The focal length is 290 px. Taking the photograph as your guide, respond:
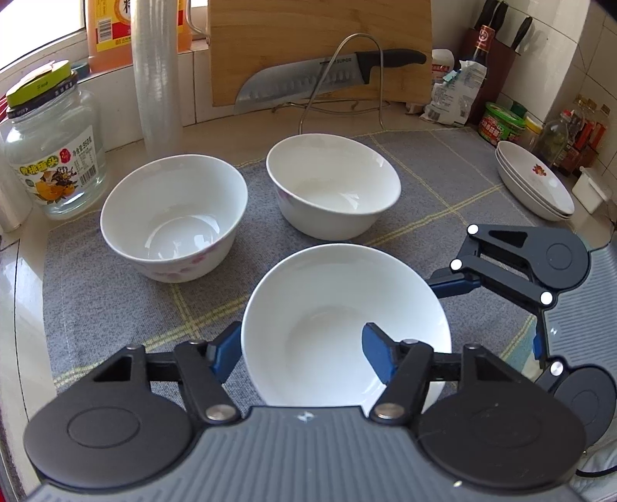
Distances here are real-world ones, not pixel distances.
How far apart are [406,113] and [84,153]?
51.7 centimetres

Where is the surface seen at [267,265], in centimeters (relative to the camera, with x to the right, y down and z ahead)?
(-2.9, 0.5, 21.6)

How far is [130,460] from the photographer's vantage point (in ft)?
0.12

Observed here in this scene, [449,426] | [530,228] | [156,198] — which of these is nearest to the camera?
[449,426]

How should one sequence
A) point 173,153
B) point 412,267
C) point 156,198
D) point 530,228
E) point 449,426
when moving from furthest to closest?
1. point 173,153
2. point 412,267
3. point 156,198
4. point 530,228
5. point 449,426

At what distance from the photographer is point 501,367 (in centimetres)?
7.3

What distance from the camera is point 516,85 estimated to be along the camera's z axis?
1.510ft

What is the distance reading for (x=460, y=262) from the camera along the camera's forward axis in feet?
0.51

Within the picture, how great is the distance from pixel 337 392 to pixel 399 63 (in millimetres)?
407

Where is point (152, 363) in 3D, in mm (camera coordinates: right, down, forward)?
(-54, 37, 86)

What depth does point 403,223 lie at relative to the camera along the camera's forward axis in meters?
0.28

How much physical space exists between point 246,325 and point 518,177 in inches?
16.52

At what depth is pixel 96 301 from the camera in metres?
0.18

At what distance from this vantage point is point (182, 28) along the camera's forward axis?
0.23m

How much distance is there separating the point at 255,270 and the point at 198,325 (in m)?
0.06

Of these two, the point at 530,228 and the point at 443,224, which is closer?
the point at 530,228

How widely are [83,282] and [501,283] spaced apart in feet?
0.96

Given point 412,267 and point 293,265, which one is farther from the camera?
point 412,267

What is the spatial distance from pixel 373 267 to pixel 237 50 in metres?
0.27

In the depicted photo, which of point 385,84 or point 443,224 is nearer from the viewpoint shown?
point 443,224

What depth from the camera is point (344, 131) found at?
0.38m

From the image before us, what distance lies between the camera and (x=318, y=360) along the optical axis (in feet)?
0.53

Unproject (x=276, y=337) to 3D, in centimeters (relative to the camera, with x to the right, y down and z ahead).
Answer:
(-1.6, 4.3, 15.3)
